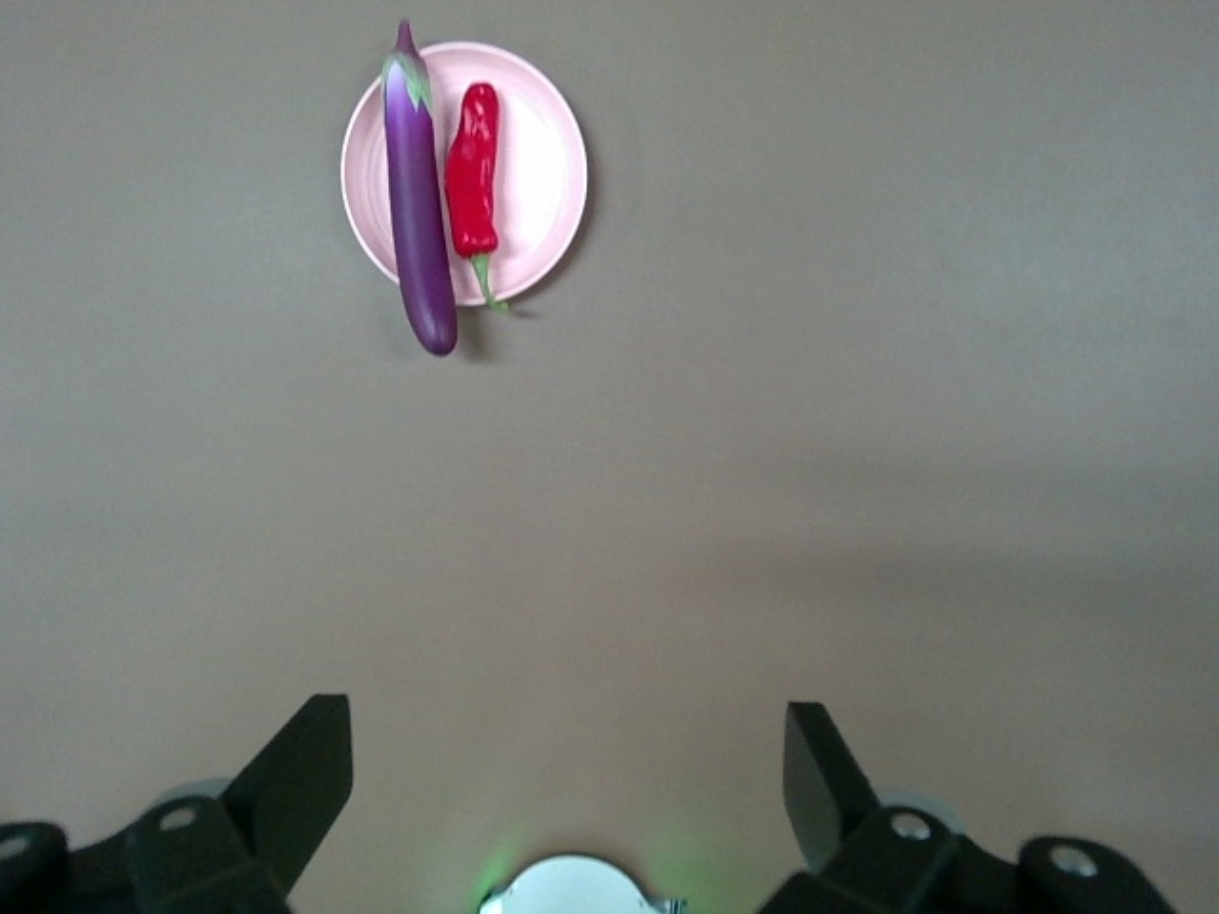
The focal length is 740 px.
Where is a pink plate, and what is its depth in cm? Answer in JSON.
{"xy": [543, 162], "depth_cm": 59.3}
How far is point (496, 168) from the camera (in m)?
0.60
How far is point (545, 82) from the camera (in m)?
0.57
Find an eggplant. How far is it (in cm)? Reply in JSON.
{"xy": [425, 280], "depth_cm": 55.9}
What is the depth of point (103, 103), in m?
0.61
